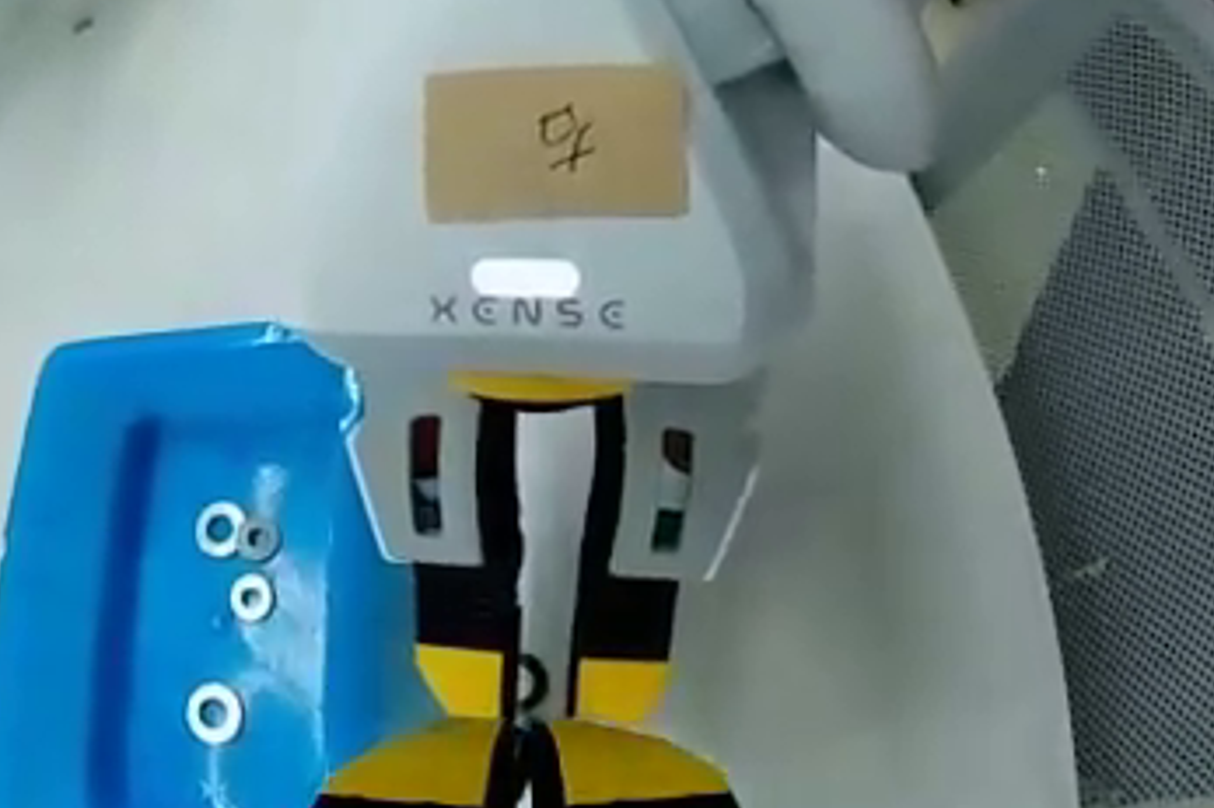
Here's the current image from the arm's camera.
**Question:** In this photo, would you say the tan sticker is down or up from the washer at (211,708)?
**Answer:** Up.

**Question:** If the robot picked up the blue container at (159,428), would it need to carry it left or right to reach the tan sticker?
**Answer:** Right.

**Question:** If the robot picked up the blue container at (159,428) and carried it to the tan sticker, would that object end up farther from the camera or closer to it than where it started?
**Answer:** Closer.

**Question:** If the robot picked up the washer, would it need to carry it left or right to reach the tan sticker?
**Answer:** Right.

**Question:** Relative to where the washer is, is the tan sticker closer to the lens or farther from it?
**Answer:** Closer.

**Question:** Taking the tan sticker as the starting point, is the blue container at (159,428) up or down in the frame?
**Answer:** Down.

